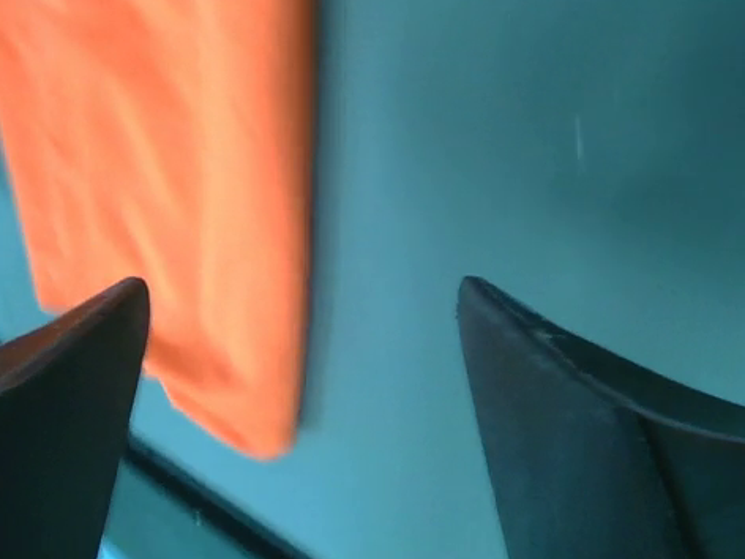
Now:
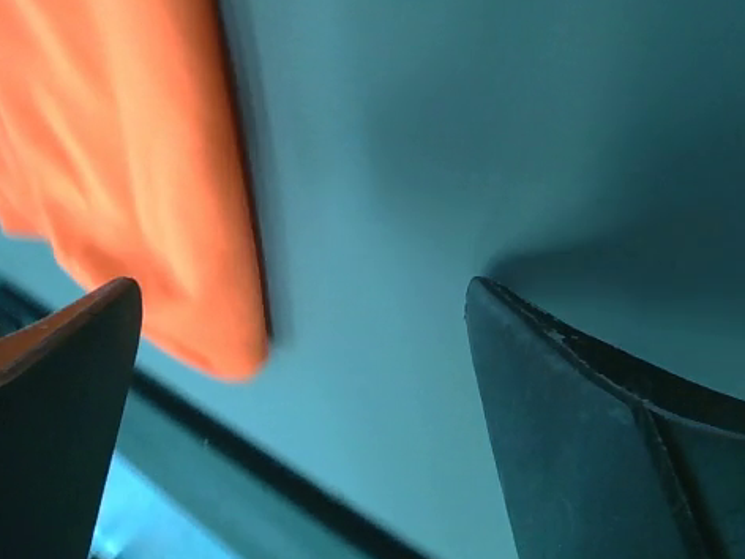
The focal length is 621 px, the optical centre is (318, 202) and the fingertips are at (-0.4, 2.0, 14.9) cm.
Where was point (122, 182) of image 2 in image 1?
[191, 286]
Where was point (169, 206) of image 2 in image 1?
[243, 310]
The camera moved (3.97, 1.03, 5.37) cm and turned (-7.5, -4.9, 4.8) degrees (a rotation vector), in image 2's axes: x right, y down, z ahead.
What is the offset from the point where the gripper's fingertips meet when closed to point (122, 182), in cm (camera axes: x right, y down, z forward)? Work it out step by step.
In image 1: (191, 286)
Lens distortion: small
With the camera's turn undone = (191, 286) rotated by (7.5, 4.9, -4.8) degrees = (250, 212)
Shift in x = 250 - 122 = 128 px
Pixels from centre = 250 - 318 = -68 px
Depth = (focal length × move right - pixels from centre × move ahead) / shift = (621 × 3.97 - (-68) × 5.37) / 128 = (2465.37 - (-365.16)) / 128 = 2830.53 / 128 = 22.1 cm
Right of the camera = (x - centre x) × depth / focal length = (122 - 318) × 22.1 / 621 = -7.0 cm
Down from the camera = (y - centre y) × depth / focal length = (182 - 202) × 22.1 / 621 = -0.7 cm
From the fingertips = (right, down, depth) - fingertips = (-7.0, -0.7, 22.1) - (-0.4, 2.0, 14.9) = (-6.6, -2.7, 7.2) cm
Between the fingers? no
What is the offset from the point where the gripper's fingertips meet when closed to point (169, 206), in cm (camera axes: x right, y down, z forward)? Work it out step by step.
In image 1: (243, 310)
Lens distortion: small
With the camera's turn undone = (243, 310) rotated by (7.5, 4.9, -4.8) degrees = (303, 231)
Shift in x = 303 - 169 = 134 px
Pixels from centre = 303 - 318 = -15 px
Depth = (focal length × move right - pixels from centre × move ahead) / shift = (621 × 3.97 - (-15) × 5.37) / 134 = (2465.37 - (-80.55)) / 134 = 2545.92 / 134 = 19.0 cm
Right of the camera = (x - centre x) × depth / focal length = (169 - 318) × 19.0 / 621 = -4.6 cm
Down from the camera = (y - centre y) × depth / focal length = (206 - 202) × 19.0 / 621 = 0.1 cm
From the fingertips = (right, down, depth) - fingertips = (-4.6, 0.1, 19.0) - (-0.4, 2.0, 14.9) = (-4.2, -1.9, 4.1) cm
Between the fingers? no
